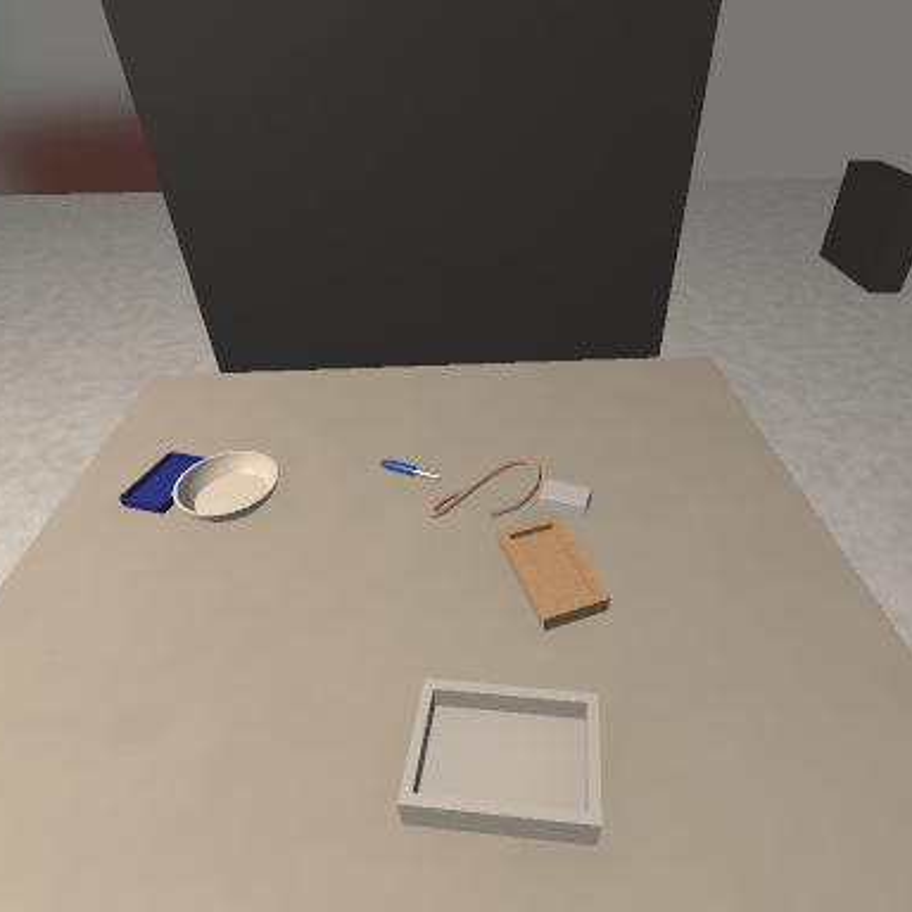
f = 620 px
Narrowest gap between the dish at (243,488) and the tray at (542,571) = 9 inches
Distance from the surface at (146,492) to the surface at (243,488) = 4 inches
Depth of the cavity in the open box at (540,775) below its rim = 1 inch
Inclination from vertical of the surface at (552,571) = 90°
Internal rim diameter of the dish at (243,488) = 4 inches
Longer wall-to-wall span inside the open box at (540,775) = 4 inches
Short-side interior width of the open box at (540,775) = 3 inches
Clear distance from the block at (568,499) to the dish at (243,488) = 11 inches
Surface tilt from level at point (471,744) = 0°
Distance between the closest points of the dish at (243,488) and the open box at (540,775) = 11 inches
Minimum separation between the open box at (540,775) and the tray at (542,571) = 3 inches
